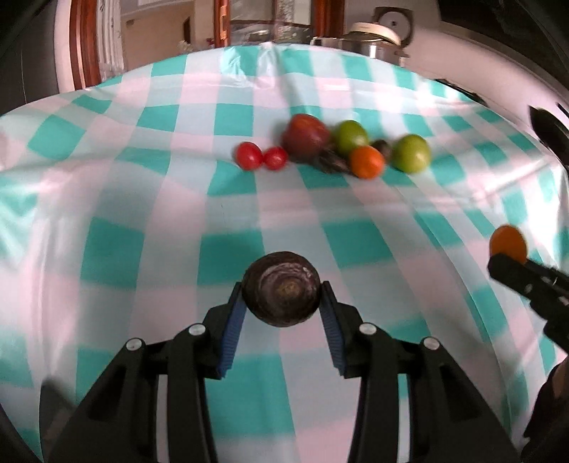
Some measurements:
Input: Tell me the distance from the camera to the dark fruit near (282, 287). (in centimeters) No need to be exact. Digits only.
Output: 10
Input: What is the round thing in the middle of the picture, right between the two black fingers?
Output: It is a dark, reddish-brown round object that looks like a piece of fruit.
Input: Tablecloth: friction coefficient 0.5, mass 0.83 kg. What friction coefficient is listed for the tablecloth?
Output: It is 0.5.
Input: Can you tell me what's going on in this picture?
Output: A black gripper reaches over a table with a green and white checked cloth, where several round, fruit-like items are grouped near the far side.
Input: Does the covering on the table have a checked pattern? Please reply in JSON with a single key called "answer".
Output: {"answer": "yes"}
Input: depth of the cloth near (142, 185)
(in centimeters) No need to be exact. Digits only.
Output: 17
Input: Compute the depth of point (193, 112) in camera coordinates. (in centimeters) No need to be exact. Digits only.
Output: 26
